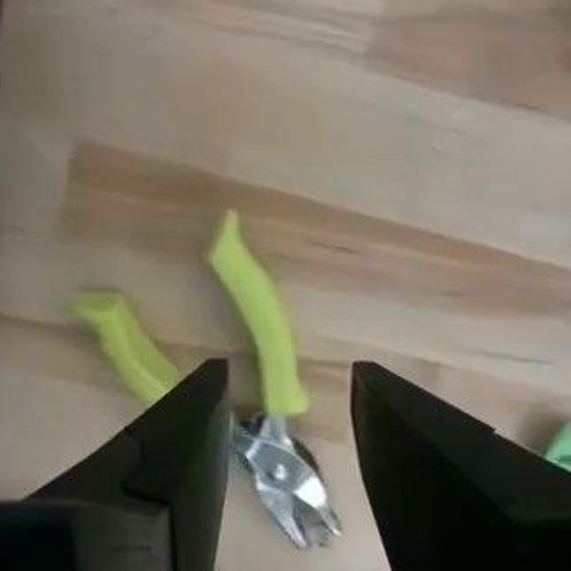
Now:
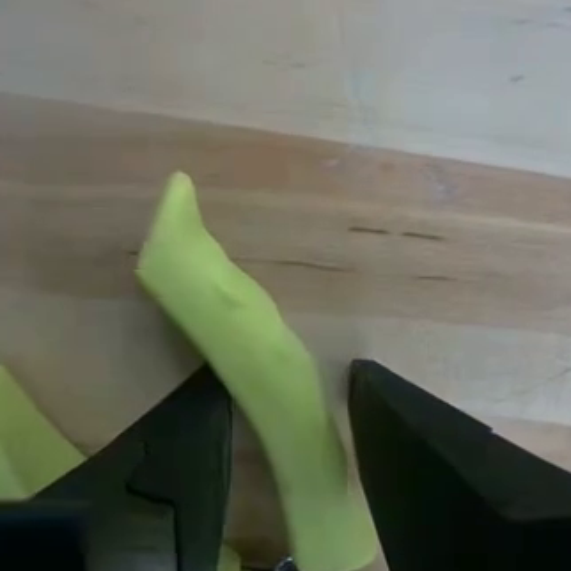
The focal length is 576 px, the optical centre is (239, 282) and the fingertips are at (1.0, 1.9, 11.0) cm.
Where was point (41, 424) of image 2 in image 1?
[137, 329]
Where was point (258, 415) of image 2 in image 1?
[258, 338]
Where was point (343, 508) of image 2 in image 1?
[294, 385]
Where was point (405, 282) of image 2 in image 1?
[335, 272]
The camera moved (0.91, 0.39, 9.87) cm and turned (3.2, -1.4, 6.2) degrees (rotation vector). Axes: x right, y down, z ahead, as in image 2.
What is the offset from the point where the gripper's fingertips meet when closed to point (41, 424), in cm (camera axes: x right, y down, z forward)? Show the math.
In image 1: (137, 329)
Lens distortion: small
With the camera's turn undone = (137, 329) rotated by (-3.2, 1.4, -6.2) degrees = (158, 371)
Parallax in x = 158 - 41 = 117 px
Pixels from centre = 158 - 239 = -81 px
Depth = (focal length * move right - pixels from centre * move ahead) / parallax = (576 * 0.91 - (-81) * 9.87) / 117 = (524.16 - (-799.47)) / 117 = 1323.63 / 117 = 11.3 cm
Right of the camera = (x - centre x) * depth / focal length = (41 - 239) * 11.3 / 576 = -3.9 cm
Down from the camera = (y - centre y) * depth / focal length = (424 - 282) * 11.3 / 576 = 2.8 cm
From the fingertips = (right, down, depth) - fingertips = (-3.9, 2.8, 11.3) - (1.0, 1.9, 11.0) = (-4.9, 0.9, 0.3) cm
Between the fingers? maybe
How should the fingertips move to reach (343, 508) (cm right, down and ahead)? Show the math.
In image 1: (294, 385)
Lens distortion: small
With the camera's turn undone = (294, 385) rotated by (-3.2, 1.4, -6.2) degrees = (322, 411)
Parallax in y = 411 - 508 = -97 px
Pixels from centre = 411 - 282 = 129 px
Depth = (focal length * move down - pixels from centre * move ahead) / parallax = (576 * 0.39 - 129 * 9.87) / (-97) = (224.64 - 1273.23) / (-97) = -1048.59 / (-97) = 10.8 cm
Right of the camera = (x - centre x) * depth / focal length = (343 - 239) * 10.8 / 576 = 2.0 cm
Down from the camera = (y - centre y) * depth / focal length = (508 - 282) * 10.8 / 576 = 4.2 cm
From the fingertips = (right, down, depth) - fingertips = (2.0, 4.2, 10.8) - (1.0, 1.9, 11.0) = (1.0, 2.3, -0.2) cm
Between the fingers? no
